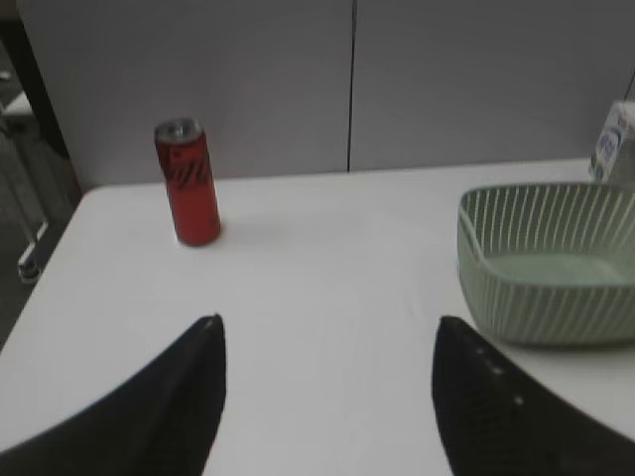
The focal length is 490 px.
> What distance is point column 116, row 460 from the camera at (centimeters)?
About 6.4 centimeters.
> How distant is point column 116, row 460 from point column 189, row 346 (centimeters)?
3.6 centimeters
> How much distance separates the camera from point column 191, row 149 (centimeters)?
It's about 53.7 centimeters away.
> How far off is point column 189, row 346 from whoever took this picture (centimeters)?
Somewhere near 9.9 centimeters.
